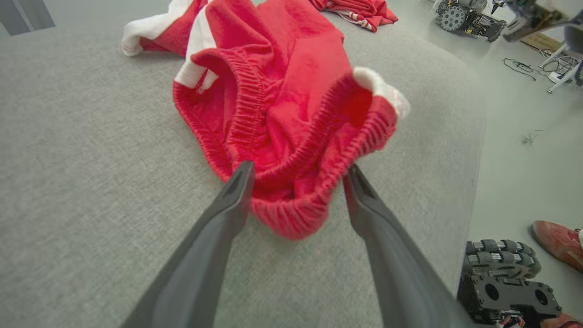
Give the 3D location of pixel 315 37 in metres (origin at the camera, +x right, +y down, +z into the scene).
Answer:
(0.025, -0.123, 0.227)

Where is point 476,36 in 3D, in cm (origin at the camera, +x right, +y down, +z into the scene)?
(163.2, -106.4, 188.5)

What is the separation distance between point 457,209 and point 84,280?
25.2 cm

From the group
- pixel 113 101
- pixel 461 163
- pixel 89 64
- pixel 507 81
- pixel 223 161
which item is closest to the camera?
pixel 223 161

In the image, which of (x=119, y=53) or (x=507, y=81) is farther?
(x=507, y=81)

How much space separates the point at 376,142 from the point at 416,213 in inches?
4.41

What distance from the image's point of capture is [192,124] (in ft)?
0.462

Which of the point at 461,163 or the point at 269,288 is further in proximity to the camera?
the point at 461,163

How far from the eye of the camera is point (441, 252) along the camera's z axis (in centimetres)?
15.6

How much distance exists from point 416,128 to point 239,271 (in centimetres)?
21.7

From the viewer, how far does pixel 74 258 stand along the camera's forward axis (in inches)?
3.81

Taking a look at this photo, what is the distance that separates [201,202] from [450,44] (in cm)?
216.7

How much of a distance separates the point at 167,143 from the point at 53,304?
0.311 feet

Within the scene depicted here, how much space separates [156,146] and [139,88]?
66 millimetres

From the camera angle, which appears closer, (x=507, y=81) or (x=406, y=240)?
(x=406, y=240)

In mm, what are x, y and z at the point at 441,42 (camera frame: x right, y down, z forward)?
(1139, -869, 1644)

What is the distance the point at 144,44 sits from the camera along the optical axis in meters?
0.197

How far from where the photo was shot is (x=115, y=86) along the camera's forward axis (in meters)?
0.170

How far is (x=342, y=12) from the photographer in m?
0.400

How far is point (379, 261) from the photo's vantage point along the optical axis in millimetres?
70

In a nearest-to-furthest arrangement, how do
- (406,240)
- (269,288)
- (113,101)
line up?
(406,240) → (269,288) → (113,101)

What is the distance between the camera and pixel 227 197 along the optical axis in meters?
0.081

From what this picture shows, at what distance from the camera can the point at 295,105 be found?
0.145m
